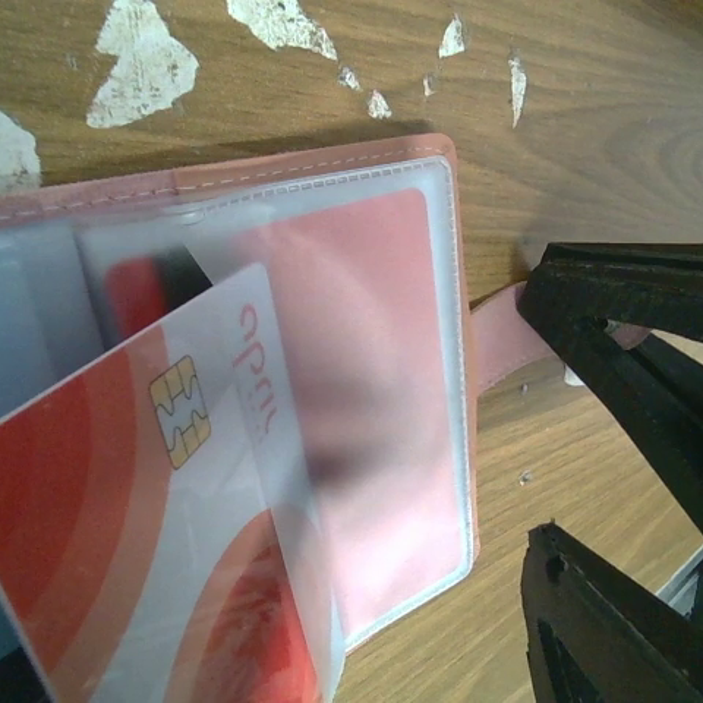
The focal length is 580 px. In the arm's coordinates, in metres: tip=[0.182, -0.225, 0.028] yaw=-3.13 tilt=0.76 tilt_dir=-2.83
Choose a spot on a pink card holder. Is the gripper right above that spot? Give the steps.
Pink card holder: at (65, 270)
Going straight down, the gripper lands at: (322, 536)
Error right in the picture ≈ -0.036 m
Error up in the picture ≈ 0.050 m
Picture right, in the arm's axes = (cos(yaw), sin(yaw)) = (cos(-3.13), sin(-3.13)) = (-1.000, -0.012)
Picture up, in the arm's axes = (-sin(yaw), cos(yaw)) = (0.012, -1.000)
Move = error right · picture right + error up · picture up = -0.036 · (-1.000, -0.012) + 0.050 · (0.012, -1.000) = (0.037, -0.050) m
Goal = tip + move = (0.182, -0.225) + (0.037, -0.050) = (0.219, -0.275) m
Length of the move = √(0.037² + (-0.050)²) = 0.062 m
Lined up (within 0.02 m)? 0.062 ≥ 0.02, so no
